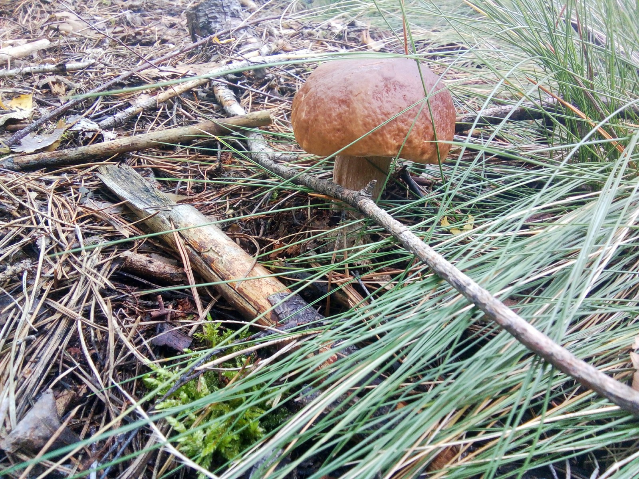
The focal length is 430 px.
How far away does the fallen twig seen at (193, 83) sit from the point where this was shot? Answer in a sentence.

In this image, the depth of the fallen twig seen at (193, 83) is roughly 395 millimetres.

Please report the distance between the lens and the point at (80, 261). Answer in a sentence.

In this image, the depth of the point at (80, 261) is roughly 242 millimetres.

Can you tell how far the mushroom stem seen at (361, 172) is from the camera? Answer in a sentence.

The image puts the mushroom stem seen at (361, 172) at a depth of 268 millimetres.

